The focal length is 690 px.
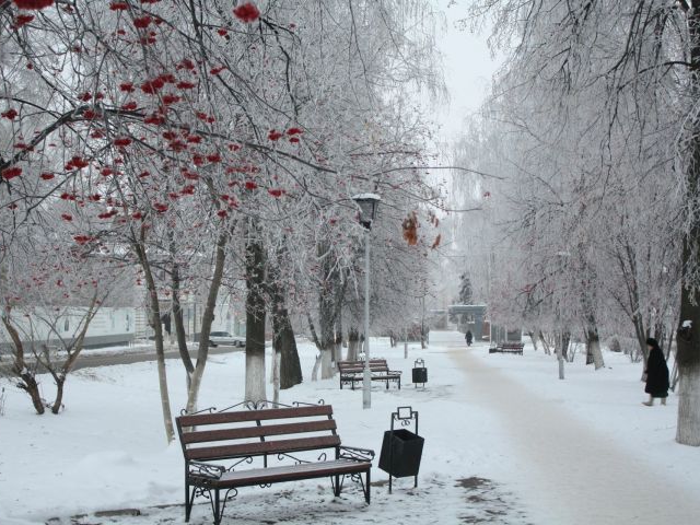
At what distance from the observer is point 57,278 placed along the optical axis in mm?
12876

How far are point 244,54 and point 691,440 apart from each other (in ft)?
25.9

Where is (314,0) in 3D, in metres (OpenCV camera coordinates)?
(-0.30, -2.21, 5.81)

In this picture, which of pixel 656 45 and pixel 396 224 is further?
pixel 396 224

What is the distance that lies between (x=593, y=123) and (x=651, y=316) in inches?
370

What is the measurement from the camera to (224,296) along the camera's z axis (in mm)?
14375

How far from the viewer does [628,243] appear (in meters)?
15.7

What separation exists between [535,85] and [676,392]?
1159cm

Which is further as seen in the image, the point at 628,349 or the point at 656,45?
the point at 628,349

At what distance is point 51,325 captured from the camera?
15645mm

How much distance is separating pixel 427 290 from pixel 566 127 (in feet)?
39.4

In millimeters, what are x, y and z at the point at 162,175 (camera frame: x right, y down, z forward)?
(-1658, -768, 6110)

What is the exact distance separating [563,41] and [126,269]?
8508 mm

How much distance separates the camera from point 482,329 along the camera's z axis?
227 ft

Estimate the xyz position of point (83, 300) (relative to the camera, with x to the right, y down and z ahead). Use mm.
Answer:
(-8477, 1201, 22045)

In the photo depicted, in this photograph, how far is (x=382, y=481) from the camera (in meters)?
7.66

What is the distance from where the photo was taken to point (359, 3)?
10827 millimetres

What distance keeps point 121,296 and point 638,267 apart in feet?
57.8

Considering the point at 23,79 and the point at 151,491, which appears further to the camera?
the point at 23,79

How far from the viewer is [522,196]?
2010 cm

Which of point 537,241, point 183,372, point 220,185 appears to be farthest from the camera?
point 183,372

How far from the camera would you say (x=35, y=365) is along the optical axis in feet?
50.9

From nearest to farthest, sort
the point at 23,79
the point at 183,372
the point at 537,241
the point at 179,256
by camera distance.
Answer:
the point at 23,79 < the point at 179,256 < the point at 537,241 < the point at 183,372
